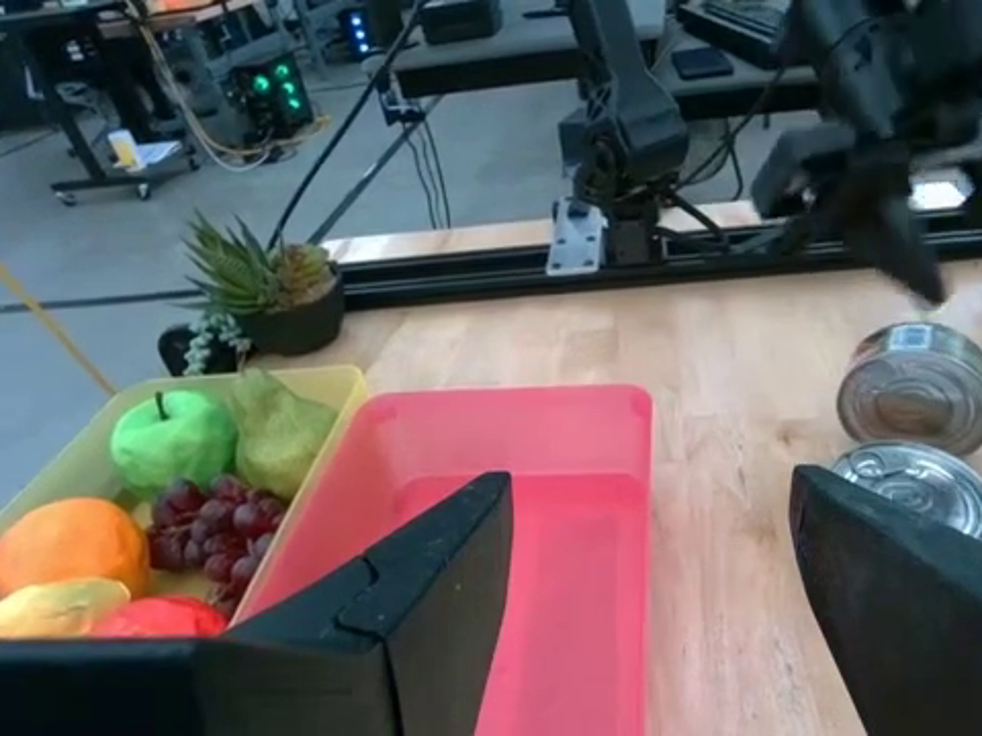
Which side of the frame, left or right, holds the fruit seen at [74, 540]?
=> Left.
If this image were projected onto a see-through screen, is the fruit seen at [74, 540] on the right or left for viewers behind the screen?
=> Right.
